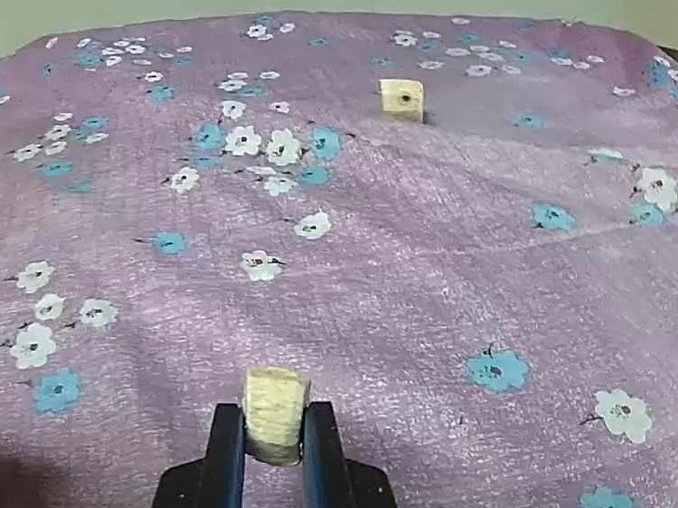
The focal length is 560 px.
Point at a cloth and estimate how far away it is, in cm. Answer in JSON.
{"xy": [601, 316], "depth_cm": 19.5}
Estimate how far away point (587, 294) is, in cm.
20.6
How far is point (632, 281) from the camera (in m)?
0.21
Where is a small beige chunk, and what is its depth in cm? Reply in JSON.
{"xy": [276, 393], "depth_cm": 11.5}
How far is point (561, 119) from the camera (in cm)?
32.6
